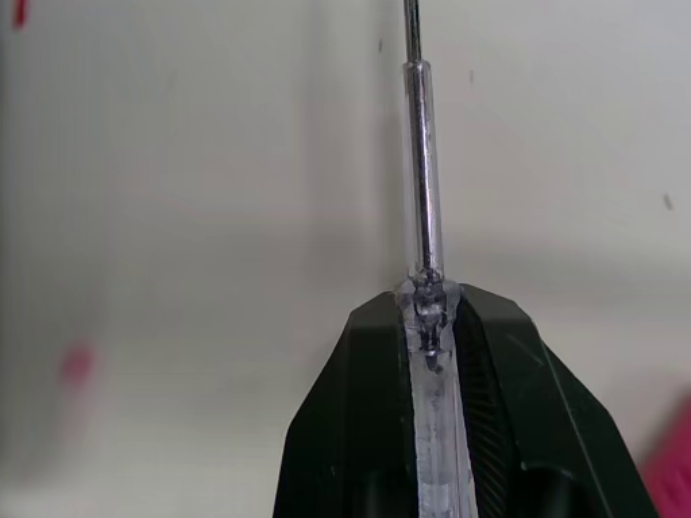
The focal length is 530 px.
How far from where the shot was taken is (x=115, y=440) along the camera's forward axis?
0.120 meters

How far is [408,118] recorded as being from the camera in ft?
0.334

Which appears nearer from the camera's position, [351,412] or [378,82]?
[351,412]

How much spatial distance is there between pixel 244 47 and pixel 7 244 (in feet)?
0.201

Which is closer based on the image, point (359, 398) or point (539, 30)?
point (359, 398)

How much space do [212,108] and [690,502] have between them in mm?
128

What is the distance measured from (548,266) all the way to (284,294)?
5.4cm

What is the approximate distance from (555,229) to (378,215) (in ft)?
0.116

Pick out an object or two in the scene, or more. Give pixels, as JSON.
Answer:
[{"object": "clear-handled screwdriver", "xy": [419, 198]}]

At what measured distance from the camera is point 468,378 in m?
0.081

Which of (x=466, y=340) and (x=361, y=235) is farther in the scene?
(x=361, y=235)

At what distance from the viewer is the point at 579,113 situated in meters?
0.100

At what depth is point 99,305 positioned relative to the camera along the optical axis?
0.115 m

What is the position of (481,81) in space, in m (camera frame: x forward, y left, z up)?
(0.100, -0.026, 0.034)

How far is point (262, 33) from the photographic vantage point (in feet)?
0.341

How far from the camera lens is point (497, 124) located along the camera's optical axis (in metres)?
0.101

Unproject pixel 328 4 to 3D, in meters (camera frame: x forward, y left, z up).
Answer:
(0.101, 0.003, 0.049)

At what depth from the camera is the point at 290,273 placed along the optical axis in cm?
11.1
